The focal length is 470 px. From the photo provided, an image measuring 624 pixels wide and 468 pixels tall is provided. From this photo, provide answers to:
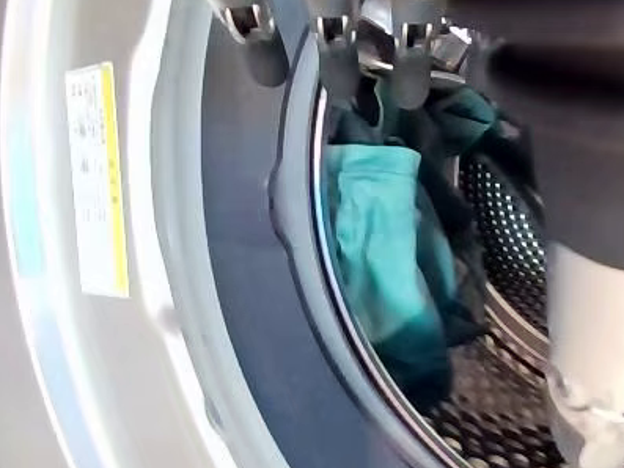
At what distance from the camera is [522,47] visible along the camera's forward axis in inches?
1.33

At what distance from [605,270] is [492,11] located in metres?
0.027

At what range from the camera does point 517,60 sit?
0.035 m

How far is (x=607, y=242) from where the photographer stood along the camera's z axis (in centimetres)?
4.1

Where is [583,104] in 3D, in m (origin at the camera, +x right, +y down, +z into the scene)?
(0.020, -0.010, 0.032)

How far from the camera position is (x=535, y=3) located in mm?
32

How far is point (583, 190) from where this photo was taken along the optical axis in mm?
39

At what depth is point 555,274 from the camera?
51 millimetres

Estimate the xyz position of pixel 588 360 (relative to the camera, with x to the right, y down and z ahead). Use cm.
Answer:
(3.4, 1.6, 5.4)

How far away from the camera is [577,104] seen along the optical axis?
0.108ft

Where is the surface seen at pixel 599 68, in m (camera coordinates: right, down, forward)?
(0.020, -0.012, 0.030)

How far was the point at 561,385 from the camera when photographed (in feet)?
0.200

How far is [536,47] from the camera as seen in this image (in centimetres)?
3.3

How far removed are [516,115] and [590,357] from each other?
34 millimetres
